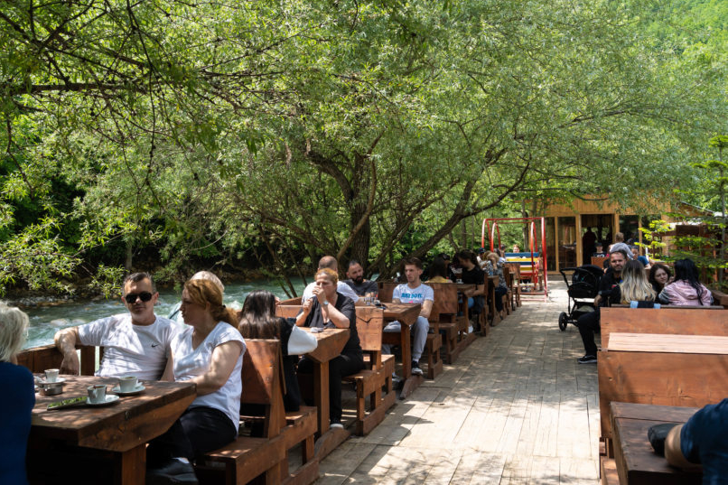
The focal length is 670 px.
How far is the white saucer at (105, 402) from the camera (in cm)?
287.9
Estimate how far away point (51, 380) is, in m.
3.354
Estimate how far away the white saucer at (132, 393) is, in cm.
303.7
